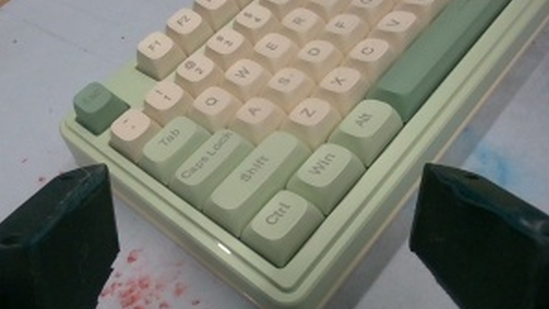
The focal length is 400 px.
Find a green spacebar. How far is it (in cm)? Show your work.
Position in the image: (405, 86)
Edge pixels: (426, 32), (460, 60)
Size in pixels = √((460 - 426)² + (60 - 32)²) = 44 px
Physical size ≈ 1.7 cm
Distance from the camera = focal length · physical size / size in pixels = 400 · 1.7 / 44 = 15.5 cm
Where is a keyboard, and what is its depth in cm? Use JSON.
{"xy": [272, 119], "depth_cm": 15.1}
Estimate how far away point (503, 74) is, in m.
0.164
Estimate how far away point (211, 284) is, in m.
0.153
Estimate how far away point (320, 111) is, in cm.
14.4
